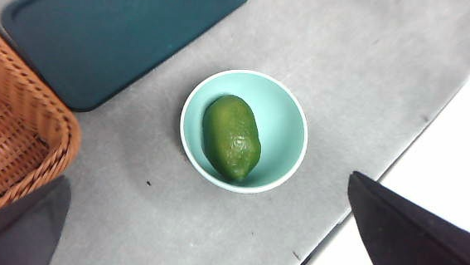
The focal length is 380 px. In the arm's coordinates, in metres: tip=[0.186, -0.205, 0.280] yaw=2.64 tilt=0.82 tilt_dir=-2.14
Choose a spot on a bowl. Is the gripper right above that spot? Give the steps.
Bowl: pixel (281, 110)
Spot straight below the gripper: (195, 246)
Offset right in the image ~ 0.085 m
Offset up in the image ~ 0.124 m
Image right, in the arm's axes = (cos(yaw), sin(yaw)) = (cos(2.64), sin(2.64)) = (-0.877, 0.481)
Image up, in the arm's axes = (-sin(yaw), cos(yaw)) = (-0.481, -0.877)
Move = offset right * image right + offset up * image up = 0.085 * (-0.877, 0.481) + 0.124 * (-0.481, -0.877) = (-0.134, -0.068) m
New position = tip + move = (0.186, -0.205) + (-0.134, -0.068) = (0.052, -0.273) m
Length of the move = sqrt((-0.134)**2 + (-0.068)**2) = 0.150 m
Lined up (within 0.02 m)? 0.150 >= 0.02, so no
